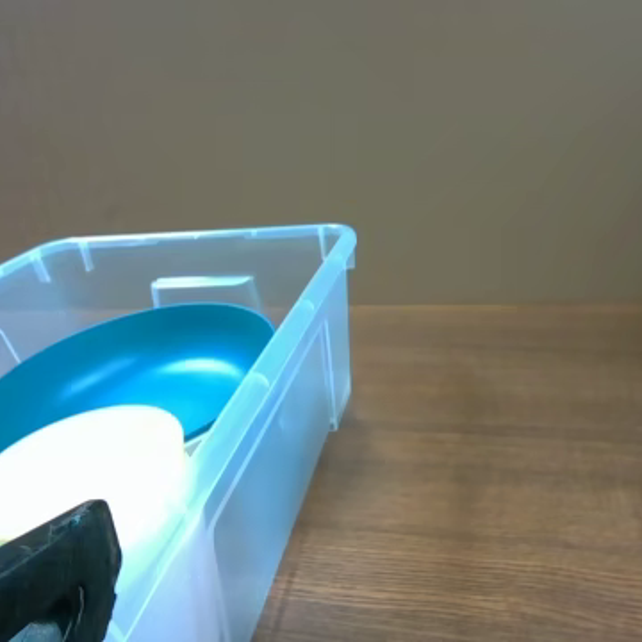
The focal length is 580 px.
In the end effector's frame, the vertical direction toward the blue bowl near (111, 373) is down.
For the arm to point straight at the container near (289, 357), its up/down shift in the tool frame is 5 cm down.
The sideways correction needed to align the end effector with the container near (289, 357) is 6 cm to the left.
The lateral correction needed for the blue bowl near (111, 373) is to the left.
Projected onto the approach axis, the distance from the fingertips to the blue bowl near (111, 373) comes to 32 cm.
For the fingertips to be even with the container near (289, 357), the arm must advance 16 cm.
